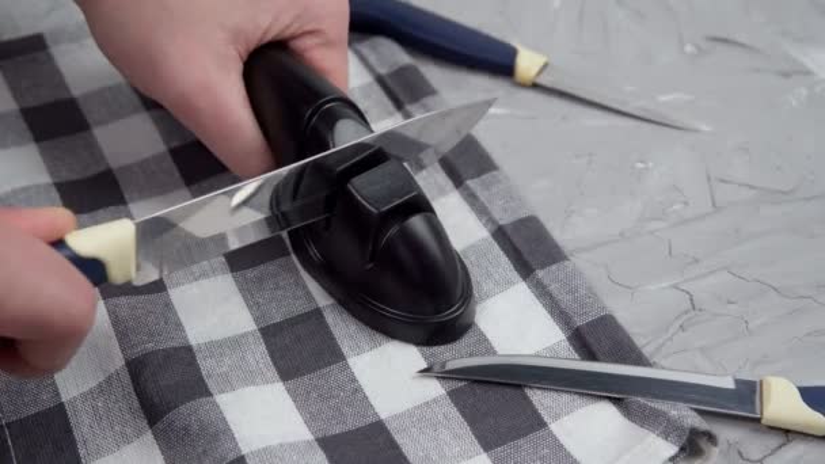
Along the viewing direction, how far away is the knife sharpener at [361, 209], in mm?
approx. 625 mm
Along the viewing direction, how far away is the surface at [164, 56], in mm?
approx. 681 mm
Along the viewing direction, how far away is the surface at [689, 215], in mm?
approx. 729 mm
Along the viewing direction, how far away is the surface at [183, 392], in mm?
approx. 624 mm
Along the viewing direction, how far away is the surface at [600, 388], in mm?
approx. 627 mm
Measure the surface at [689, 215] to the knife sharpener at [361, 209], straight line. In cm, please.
approx. 19.8 cm
